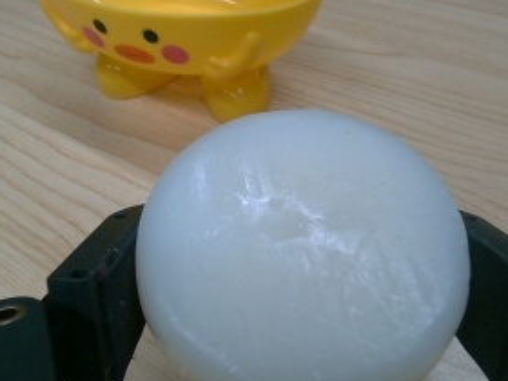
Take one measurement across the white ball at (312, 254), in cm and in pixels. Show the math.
Actual size ≈ 6.1 cm
Edges: (189, 378), (414, 153)
Apparent size = √((414 − 189)² + (378 − 153)²) = 318 px
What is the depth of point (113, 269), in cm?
7.1
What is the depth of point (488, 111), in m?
0.178
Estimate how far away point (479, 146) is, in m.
0.167
